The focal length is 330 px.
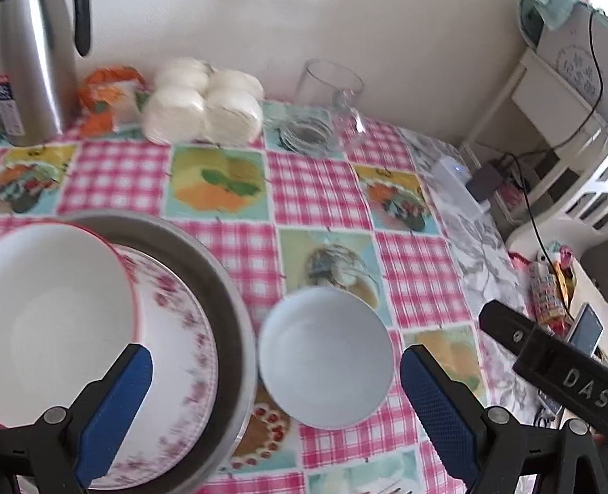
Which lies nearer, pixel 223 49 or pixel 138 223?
pixel 138 223

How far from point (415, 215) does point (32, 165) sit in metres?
0.510

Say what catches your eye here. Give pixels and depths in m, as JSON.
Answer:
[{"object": "white bowl", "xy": [326, 358], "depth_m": 0.260}, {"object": "floral plate", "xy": [181, 334], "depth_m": 0.218}, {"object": "red-rimmed bowl", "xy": [44, 323], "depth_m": 0.154}, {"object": "metal pan", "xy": [233, 318], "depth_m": 0.221}]

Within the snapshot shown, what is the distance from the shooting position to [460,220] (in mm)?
471

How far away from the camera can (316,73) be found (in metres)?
0.375

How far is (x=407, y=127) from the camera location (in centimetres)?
61.6

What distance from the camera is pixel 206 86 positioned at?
359 mm

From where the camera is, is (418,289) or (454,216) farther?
(454,216)

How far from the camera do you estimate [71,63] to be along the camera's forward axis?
0.936ft

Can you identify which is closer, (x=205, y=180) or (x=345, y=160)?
(x=205, y=180)

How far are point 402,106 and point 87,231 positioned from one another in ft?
1.941

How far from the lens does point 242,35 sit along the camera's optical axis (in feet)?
1.371

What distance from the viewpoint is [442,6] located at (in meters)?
0.397

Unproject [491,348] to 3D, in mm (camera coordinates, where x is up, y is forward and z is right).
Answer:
(-127, 357, 246)

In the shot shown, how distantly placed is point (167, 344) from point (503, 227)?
56.5 cm

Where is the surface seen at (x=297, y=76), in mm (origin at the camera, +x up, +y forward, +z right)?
(289, 498, -6)

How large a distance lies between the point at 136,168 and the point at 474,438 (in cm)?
38.1

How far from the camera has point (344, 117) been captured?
380 millimetres
